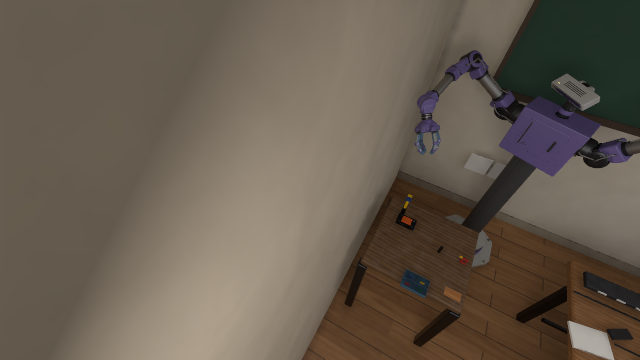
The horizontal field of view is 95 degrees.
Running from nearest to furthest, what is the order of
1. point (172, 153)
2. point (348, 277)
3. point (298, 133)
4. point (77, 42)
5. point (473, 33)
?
point (77, 42) → point (172, 153) → point (298, 133) → point (473, 33) → point (348, 277)

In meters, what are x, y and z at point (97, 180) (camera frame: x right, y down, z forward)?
(-0.159, 0.000, 0.212)

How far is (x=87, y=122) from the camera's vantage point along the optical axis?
19.0cm

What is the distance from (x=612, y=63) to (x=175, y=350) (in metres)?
2.501

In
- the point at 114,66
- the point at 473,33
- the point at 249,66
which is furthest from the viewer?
the point at 473,33

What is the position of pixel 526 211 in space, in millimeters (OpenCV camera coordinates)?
(1884, 287, 2705)

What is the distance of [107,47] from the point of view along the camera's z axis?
0.601 feet

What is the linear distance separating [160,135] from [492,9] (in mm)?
2285

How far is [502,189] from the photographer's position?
2055 mm

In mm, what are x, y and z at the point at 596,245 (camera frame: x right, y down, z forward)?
(2410, 571, 2584)

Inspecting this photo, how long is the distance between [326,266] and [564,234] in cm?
254.7

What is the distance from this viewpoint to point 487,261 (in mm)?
2539

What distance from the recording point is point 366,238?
8.783 feet

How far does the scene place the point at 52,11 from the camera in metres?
0.154

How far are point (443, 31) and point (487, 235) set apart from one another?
1.929 meters

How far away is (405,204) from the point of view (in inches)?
73.56

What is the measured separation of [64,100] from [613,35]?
2.446 meters

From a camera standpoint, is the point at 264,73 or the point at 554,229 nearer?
the point at 264,73

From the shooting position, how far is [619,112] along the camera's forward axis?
6.133 ft

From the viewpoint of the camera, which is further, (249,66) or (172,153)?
(249,66)

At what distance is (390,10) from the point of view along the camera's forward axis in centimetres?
66.3

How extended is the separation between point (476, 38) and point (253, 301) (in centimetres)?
220.6

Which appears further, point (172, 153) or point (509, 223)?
point (509, 223)
